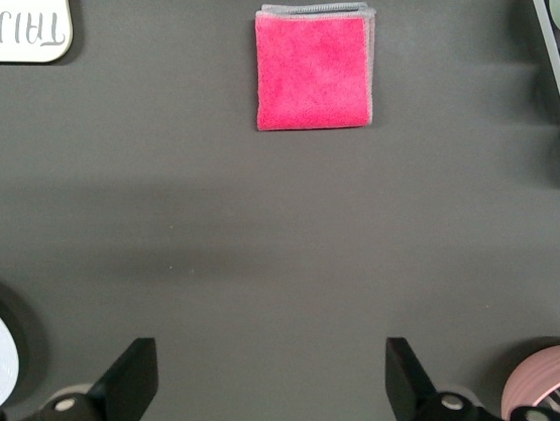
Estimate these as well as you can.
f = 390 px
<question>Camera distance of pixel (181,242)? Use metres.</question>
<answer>0.467 m</answer>
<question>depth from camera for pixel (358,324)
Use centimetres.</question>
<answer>49.5 cm</answer>
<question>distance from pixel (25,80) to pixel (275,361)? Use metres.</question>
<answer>0.438 m</answer>
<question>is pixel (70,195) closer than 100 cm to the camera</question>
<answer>yep</answer>
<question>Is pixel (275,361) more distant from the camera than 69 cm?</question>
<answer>nope</answer>
